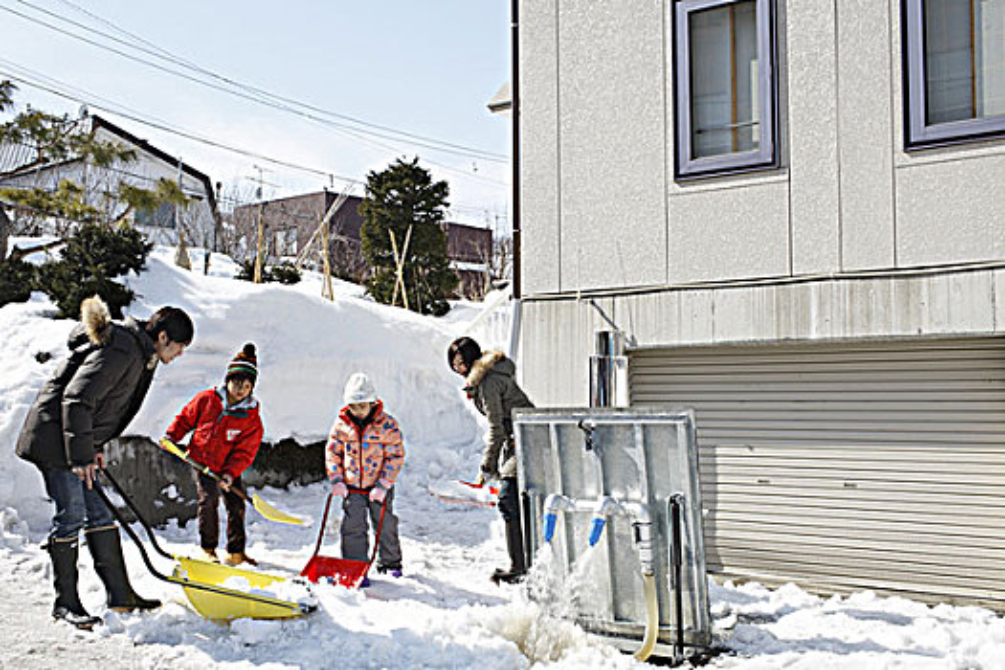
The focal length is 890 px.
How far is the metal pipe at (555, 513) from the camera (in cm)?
510.2
